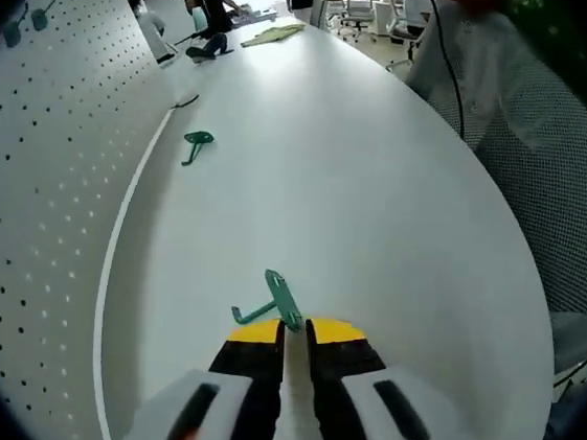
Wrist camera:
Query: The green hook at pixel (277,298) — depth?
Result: 139 mm
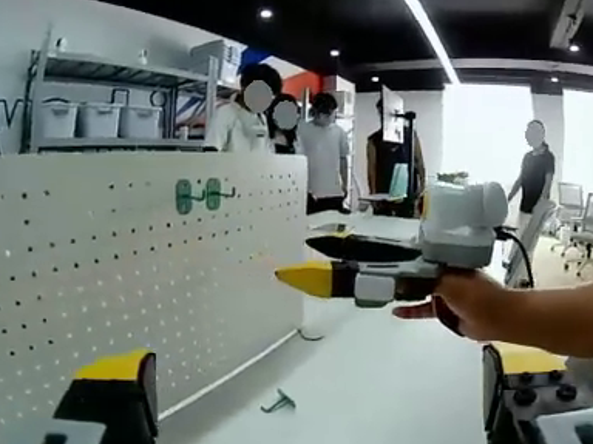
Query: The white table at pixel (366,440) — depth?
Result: 367 mm
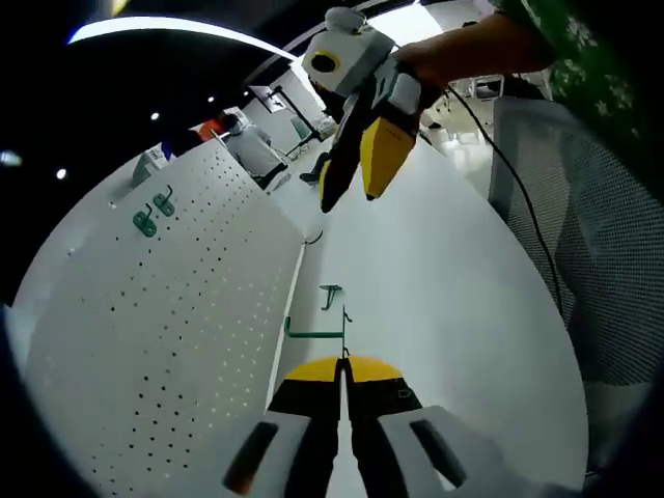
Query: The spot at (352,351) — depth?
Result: 287 mm
